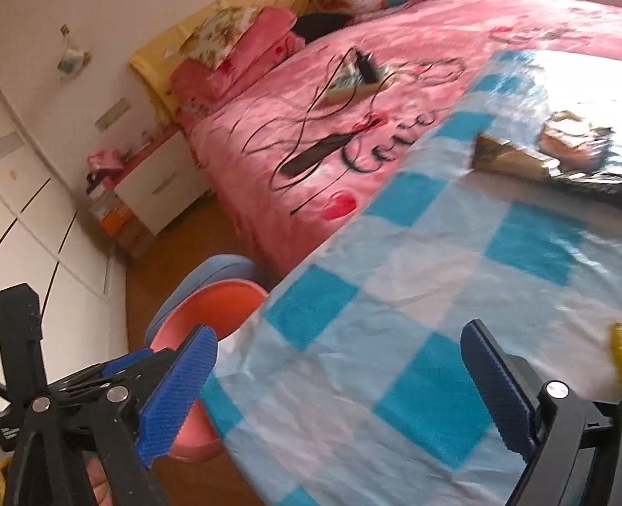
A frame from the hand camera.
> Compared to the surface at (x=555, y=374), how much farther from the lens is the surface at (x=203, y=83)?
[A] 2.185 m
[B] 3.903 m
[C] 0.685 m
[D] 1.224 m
D
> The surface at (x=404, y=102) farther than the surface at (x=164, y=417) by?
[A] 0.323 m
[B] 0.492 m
B
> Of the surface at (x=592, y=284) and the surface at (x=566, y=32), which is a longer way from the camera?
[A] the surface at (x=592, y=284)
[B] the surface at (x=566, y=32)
B
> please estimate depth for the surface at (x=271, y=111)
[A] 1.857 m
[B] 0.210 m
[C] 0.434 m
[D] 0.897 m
D
